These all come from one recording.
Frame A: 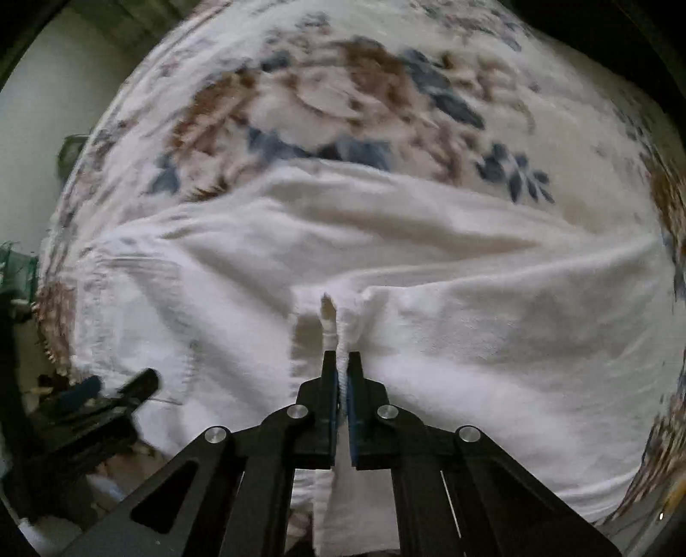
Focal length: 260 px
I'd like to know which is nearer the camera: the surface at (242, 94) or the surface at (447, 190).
surface at (447, 190)

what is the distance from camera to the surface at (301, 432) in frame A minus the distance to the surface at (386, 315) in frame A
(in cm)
-6.9

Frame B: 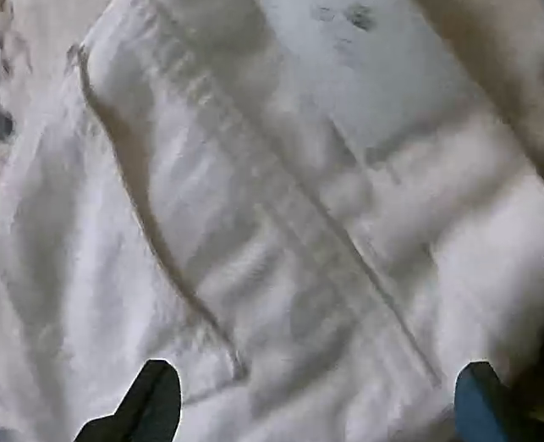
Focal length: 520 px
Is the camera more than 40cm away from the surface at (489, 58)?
No

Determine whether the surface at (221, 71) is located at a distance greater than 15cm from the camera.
Yes

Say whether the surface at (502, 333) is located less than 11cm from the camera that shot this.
No

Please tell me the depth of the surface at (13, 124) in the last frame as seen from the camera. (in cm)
35.7

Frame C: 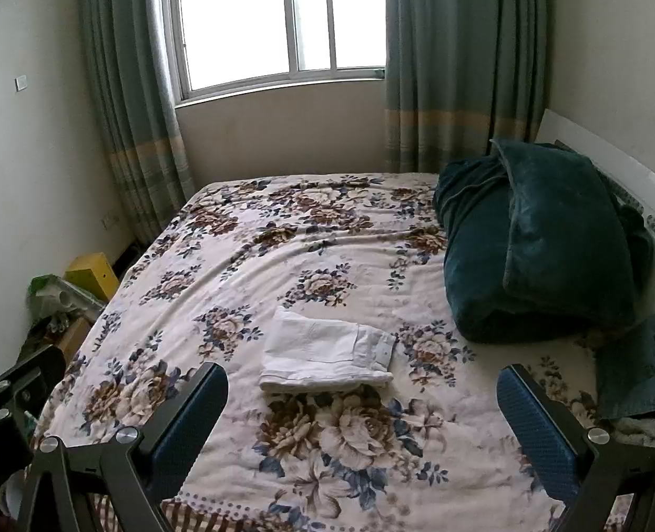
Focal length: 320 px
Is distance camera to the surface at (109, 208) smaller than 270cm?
Yes

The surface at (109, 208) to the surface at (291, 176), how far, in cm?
150.0

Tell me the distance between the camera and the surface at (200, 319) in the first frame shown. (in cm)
18.2

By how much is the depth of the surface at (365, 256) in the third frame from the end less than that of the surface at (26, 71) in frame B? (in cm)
16.3

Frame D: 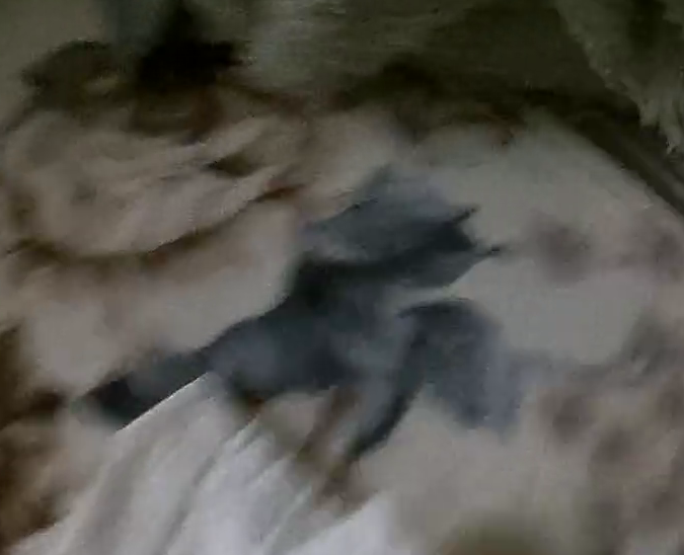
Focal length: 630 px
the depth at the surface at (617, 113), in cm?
22.5

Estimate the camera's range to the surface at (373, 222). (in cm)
23.7

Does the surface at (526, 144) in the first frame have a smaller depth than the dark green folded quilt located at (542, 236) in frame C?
Yes

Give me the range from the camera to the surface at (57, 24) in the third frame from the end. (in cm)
30.2

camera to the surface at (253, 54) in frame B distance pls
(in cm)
18.6

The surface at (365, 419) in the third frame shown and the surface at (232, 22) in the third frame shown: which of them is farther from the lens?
surface at (232, 22) in the third frame shown

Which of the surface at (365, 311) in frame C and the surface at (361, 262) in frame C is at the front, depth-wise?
surface at (365, 311) in frame C

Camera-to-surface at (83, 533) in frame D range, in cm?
23.3

